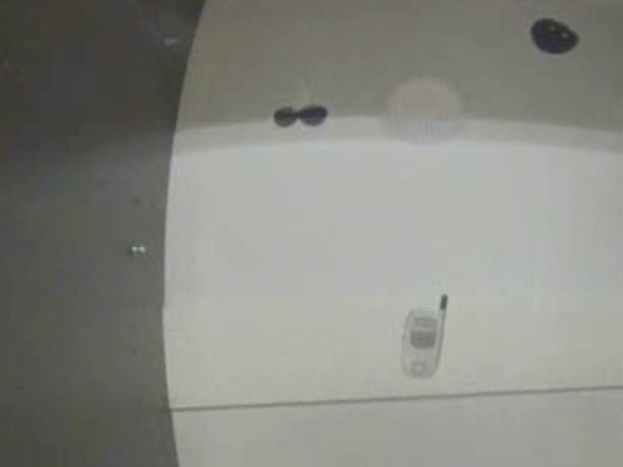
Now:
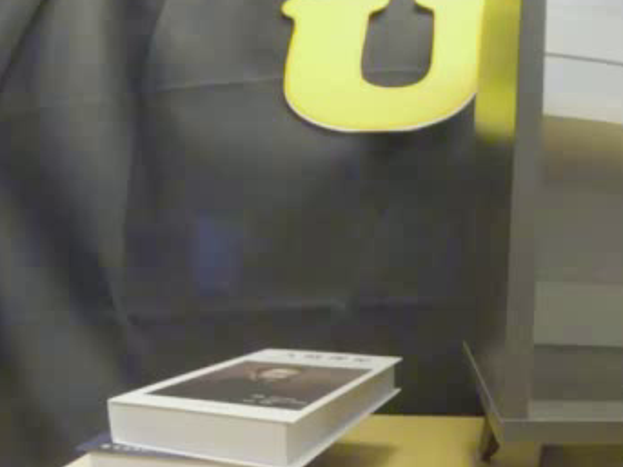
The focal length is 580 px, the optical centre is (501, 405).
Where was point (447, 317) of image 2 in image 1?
hidden
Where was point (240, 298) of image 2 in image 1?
hidden
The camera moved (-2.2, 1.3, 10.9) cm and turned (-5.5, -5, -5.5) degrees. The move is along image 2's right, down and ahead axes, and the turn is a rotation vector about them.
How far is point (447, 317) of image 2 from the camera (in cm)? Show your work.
Match in image 1: hidden, so can't triangulate
Depth by eye ≈ 79.0 cm
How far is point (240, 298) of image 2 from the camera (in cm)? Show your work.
Match in image 1: hidden, so can't triangulate
Depth by eye ≈ 74.3 cm
